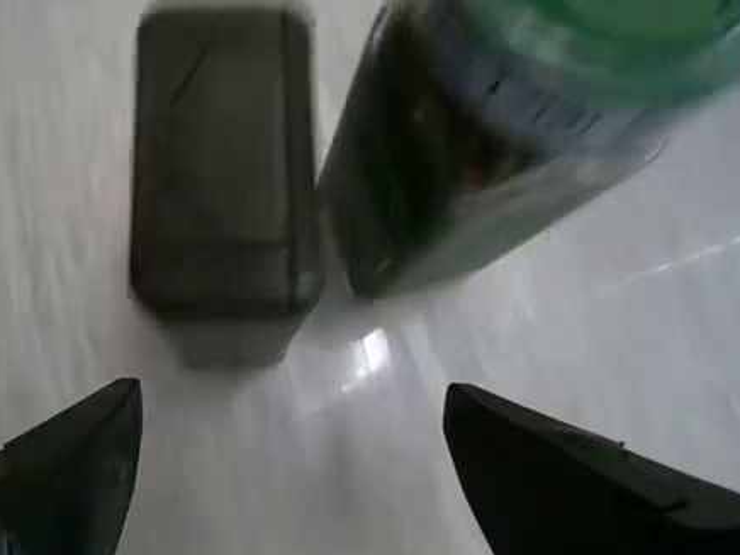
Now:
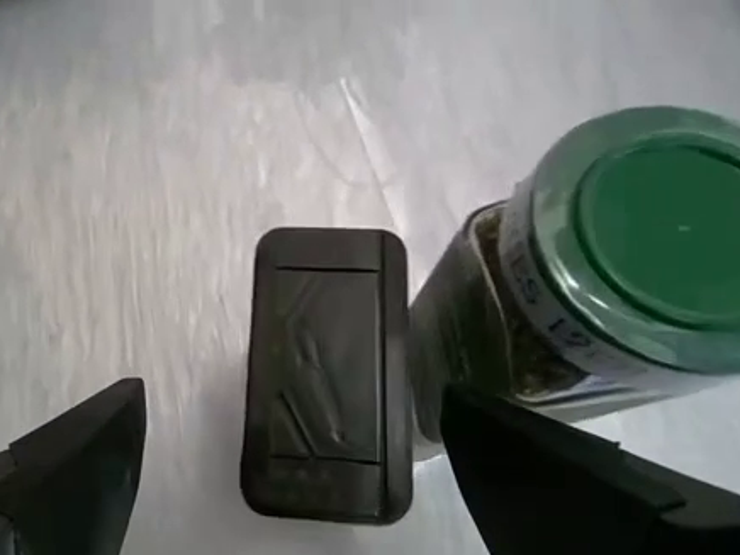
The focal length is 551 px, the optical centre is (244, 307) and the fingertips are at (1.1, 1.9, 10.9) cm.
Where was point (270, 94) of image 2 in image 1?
out of view
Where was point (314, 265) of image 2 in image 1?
[205, 52]
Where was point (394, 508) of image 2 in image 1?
[302, 299]
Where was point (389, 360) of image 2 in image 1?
[296, 142]
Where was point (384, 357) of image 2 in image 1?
[289, 140]
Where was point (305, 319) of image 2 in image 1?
[195, 108]
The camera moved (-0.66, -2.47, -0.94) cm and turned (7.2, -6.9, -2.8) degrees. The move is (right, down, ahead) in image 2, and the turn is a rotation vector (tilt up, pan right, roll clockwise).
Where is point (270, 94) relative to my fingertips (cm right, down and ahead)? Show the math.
Match in image 1: out of view, so can't triangulate
Depth ≈ 22.4 cm
Right of the camera = (x − centre x) × depth / focal length = (270 − 244) × 22.4 / 551 = 1.1 cm
Down from the camera = (y − centre y) × depth / focal length = (94 − 307) × 22.4 / 551 = -8.7 cm
From the fingertips = (right, down, depth) − fingertips = (1.1, -8.7, 22.4) − (1.1, 1.9, 10.9) = (0.0, -10.6, 11.5) cm
Would the fingertips close on that exact spot? no
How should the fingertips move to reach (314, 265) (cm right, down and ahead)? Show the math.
Match in image 1: (205, 52)
Lens distortion: small
Corrected for the turn = (205, 52) rotated by (-7.2, 6.9, 2.8) degrees = (282, 132)
Shift in y = 132 − 265 = -133 px
Pixels from centre = 132 − 307 = -175 px
Depth = (focal length × move down − pixels from centre × move ahead) / shift = (551 × (-2.47) − (-175) × (-0.94)) / (-133) = (-1360.97 − 164.5) / (-133) = -1525.47 / (-133) = 11.5 cm
Right of the camera = (x − centre x) × depth / focal length = (314 − 244) × 11.5 / 551 = 1.5 cm
Down from the camera = (y − centre y) × depth / focal length = (265 − 307) × 11.5 / 551 = -0.9 cm
From the fingertips = (right, down, depth) − fingertips = (1.5, -0.9, 11.5) − (1.1, 1.9, 10.9) = (0.4, -2.8, 0.6) cm
Would the fingertips close on that exact spot? no
